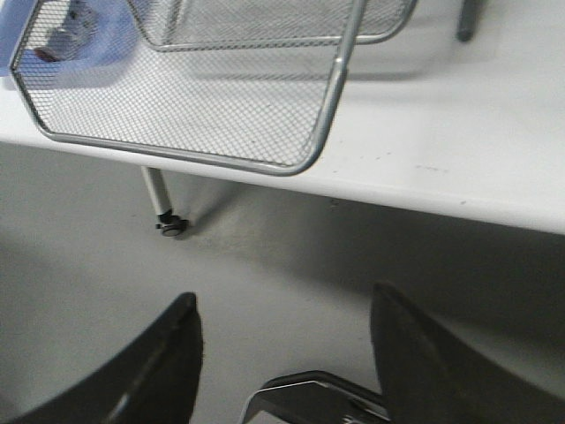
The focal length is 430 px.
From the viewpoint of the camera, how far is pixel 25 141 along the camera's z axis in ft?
1.716

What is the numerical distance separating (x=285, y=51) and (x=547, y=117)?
0.204m

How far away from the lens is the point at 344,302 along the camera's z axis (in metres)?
1.081

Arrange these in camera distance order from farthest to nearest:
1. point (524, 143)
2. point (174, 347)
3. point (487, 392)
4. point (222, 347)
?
point (222, 347) → point (524, 143) → point (174, 347) → point (487, 392)

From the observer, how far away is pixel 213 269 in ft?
4.260

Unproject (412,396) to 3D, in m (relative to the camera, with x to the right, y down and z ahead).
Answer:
(0.026, 0.038, 0.085)

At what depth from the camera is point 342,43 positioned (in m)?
0.181

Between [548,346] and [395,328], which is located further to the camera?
[548,346]

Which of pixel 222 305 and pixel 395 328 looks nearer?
pixel 395 328

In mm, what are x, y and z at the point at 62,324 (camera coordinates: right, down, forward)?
(-759, 428, 1531)

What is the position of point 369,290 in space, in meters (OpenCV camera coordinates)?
(0.218, 0.215, 1.059)

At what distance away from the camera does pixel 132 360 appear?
80 millimetres

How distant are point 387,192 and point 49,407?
25.7cm

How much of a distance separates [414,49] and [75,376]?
1523 millimetres

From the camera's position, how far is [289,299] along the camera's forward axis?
115.6 centimetres

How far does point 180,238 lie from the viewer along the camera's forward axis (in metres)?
1.390

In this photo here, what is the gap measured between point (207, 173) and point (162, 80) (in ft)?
0.403

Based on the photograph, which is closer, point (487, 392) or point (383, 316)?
point (487, 392)

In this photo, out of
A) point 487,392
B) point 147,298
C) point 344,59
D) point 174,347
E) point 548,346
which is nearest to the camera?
point 487,392

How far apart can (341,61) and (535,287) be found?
2.922 ft

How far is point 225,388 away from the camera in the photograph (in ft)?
3.872

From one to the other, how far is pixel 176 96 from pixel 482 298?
79.5 centimetres

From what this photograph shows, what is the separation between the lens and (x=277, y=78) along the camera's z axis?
0.367 metres
